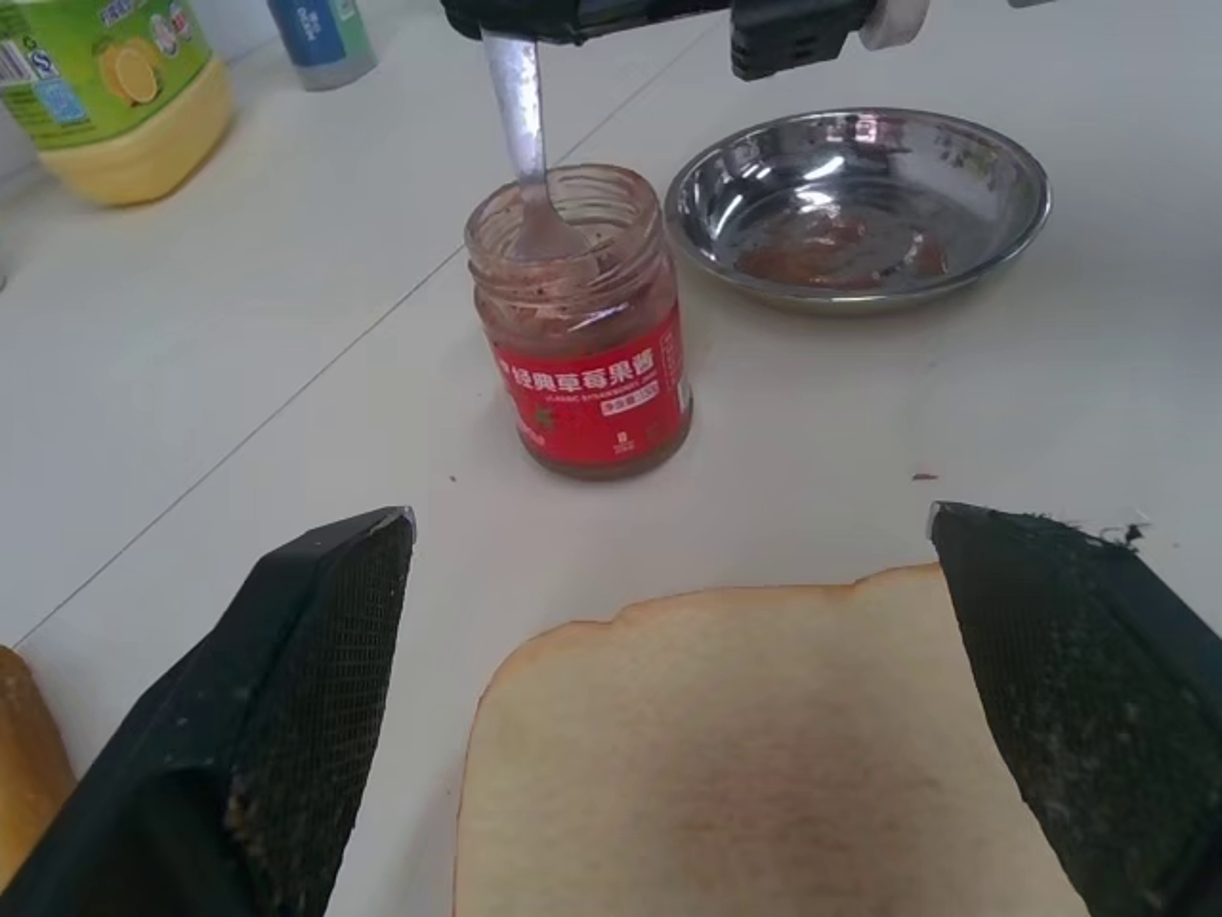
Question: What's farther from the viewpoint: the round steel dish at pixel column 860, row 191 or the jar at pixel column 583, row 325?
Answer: The round steel dish.

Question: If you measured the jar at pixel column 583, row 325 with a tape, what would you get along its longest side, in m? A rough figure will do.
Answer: 0.09 m.

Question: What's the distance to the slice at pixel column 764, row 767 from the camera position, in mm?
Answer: 156 mm.

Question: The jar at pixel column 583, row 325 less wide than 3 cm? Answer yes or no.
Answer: No.

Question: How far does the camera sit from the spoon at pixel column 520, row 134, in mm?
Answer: 202 mm.

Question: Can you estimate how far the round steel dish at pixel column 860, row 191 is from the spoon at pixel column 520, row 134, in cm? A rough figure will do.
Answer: 17 cm.

